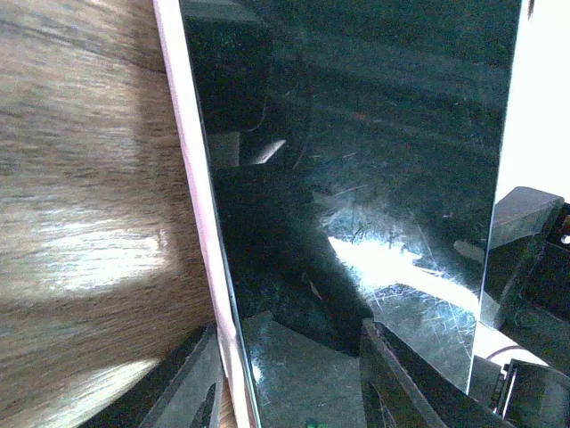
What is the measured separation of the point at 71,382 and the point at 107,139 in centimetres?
4.8

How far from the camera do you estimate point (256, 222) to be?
0.083 meters

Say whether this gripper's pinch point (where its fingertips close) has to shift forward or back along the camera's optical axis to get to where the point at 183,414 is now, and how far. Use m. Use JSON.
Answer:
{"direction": "back", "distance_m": 0.029}

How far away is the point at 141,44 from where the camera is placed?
0.063 meters

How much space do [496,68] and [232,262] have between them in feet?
0.295

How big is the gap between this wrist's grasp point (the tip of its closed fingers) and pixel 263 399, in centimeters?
2.0

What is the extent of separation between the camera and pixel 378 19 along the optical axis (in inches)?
3.20

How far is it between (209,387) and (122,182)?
2.05 inches

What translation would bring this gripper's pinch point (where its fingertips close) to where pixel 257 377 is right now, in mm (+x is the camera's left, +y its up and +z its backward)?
(9, -10, -1)

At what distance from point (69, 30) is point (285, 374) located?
0.305ft

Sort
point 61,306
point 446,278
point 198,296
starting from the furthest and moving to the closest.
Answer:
point 446,278 → point 198,296 → point 61,306

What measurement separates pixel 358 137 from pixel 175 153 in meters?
0.044

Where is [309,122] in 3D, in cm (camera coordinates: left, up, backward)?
(-0.5, 2.2, -8.2)

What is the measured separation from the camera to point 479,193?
106mm

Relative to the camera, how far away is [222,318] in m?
0.089

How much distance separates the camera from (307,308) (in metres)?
0.095

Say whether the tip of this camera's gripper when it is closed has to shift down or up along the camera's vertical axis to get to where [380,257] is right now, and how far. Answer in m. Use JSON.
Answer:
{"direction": "up", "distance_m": 0.023}

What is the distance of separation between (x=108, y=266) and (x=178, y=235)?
1.7cm

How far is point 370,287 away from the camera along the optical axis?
101 mm

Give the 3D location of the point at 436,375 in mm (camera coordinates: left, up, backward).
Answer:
(-27, -29, -62)

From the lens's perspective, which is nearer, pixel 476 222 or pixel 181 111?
pixel 181 111

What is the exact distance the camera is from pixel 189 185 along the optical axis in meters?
0.079

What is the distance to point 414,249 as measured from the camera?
4.05 inches

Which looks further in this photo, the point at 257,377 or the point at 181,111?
the point at 257,377

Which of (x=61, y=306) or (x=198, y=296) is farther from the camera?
(x=198, y=296)

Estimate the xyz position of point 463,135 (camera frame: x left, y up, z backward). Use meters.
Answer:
(-0.050, 0.023, -0.098)

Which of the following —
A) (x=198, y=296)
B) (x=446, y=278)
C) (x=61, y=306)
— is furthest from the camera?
(x=446, y=278)
